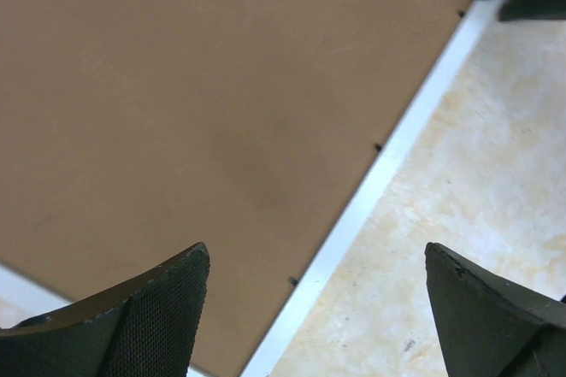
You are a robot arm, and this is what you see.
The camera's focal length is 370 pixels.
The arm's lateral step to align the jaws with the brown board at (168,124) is eleven centimetres to the left.
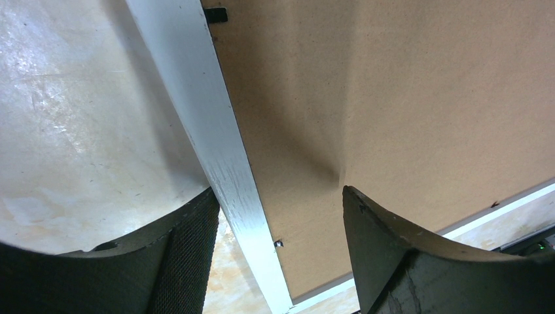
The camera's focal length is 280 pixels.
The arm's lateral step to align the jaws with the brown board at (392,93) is five centimetres to the right.
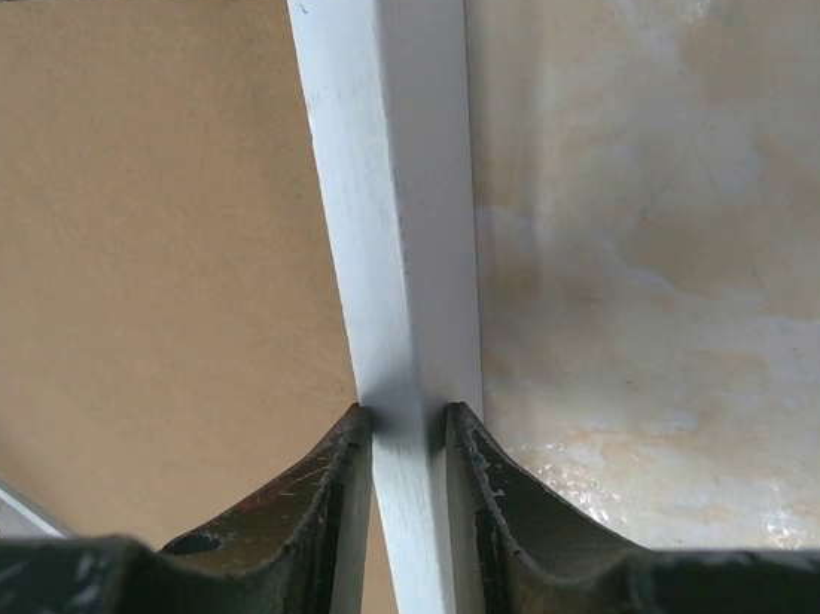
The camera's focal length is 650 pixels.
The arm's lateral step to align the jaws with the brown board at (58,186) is twelve centimetres to the left.
